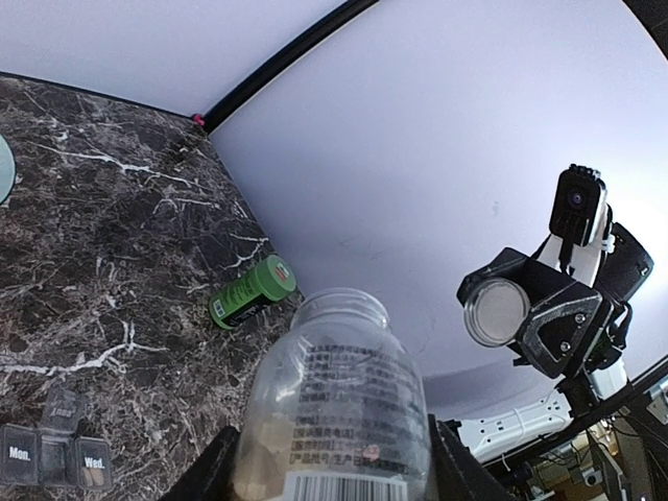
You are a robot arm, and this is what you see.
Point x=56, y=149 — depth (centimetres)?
32.8 cm
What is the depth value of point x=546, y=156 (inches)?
22.6 in
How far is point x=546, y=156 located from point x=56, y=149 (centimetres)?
77.8 cm
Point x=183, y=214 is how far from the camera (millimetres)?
490 mm
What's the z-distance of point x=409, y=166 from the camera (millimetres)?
657 mm
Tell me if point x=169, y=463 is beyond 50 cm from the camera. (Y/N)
N
